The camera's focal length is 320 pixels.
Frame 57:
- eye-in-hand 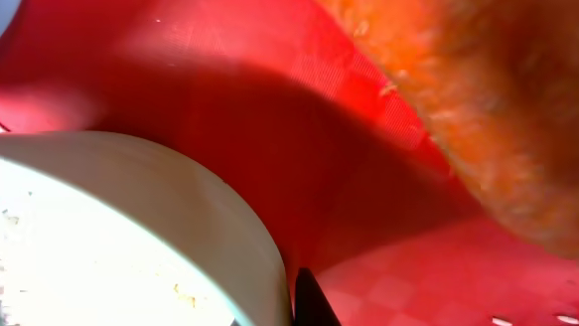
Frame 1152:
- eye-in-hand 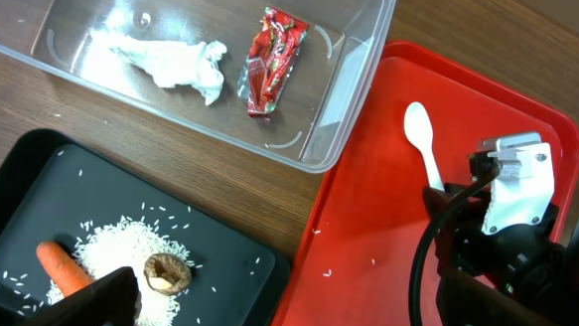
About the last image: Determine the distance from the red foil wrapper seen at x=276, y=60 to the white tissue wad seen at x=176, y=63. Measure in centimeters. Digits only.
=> 9.7
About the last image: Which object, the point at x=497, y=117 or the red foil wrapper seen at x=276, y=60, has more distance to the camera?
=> point at x=497, y=117
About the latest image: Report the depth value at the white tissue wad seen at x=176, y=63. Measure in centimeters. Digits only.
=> 30.3
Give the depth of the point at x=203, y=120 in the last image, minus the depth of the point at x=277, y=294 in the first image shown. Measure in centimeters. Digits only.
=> 26.1
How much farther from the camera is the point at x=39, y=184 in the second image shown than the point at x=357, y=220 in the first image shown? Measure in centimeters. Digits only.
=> 21.7
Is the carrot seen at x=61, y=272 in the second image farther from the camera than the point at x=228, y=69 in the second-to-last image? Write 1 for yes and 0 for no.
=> 1
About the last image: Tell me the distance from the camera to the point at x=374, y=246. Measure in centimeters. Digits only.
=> 35.9
